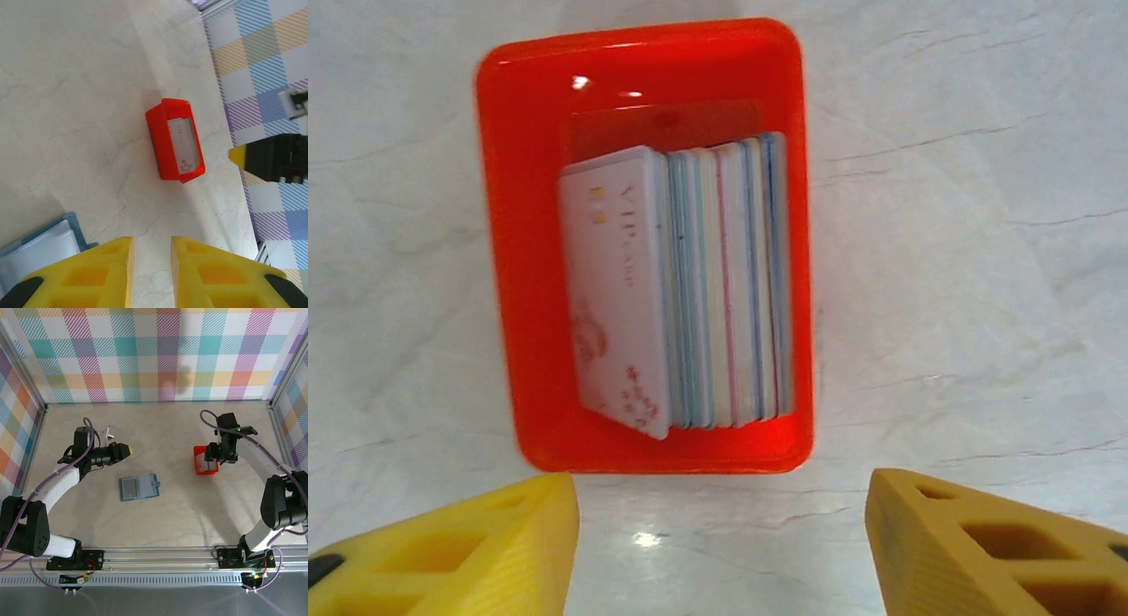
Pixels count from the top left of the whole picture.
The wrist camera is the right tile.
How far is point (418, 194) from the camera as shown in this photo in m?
0.195

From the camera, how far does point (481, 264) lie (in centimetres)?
19.7

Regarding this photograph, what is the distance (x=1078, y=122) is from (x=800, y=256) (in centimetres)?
11.1

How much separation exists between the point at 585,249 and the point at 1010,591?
0.147 m

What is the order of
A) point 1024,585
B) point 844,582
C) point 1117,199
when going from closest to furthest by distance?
point 1024,585 → point 1117,199 → point 844,582

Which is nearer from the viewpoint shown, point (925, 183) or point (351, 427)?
point (925, 183)

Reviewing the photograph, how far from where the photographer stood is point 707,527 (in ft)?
0.673

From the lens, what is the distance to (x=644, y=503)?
20.6 cm

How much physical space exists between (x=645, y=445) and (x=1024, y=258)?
0.147 meters

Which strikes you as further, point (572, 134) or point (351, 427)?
point (351, 427)

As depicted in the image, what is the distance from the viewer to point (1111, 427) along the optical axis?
182 mm

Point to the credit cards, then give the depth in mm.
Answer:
(679, 289), 151 mm

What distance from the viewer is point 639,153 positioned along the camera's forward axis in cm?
14.5

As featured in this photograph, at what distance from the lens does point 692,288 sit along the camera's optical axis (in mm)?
149

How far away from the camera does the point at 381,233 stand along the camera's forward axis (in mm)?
199

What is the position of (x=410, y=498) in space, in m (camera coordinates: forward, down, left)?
(0.218, 0.082, 0.132)

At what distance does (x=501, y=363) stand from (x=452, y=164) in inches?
3.13

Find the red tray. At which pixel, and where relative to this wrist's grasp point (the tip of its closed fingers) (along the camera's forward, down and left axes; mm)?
[513,257], offset (66, -52, 64)

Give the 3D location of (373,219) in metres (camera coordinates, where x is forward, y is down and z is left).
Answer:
(0.199, -0.036, 0.135)
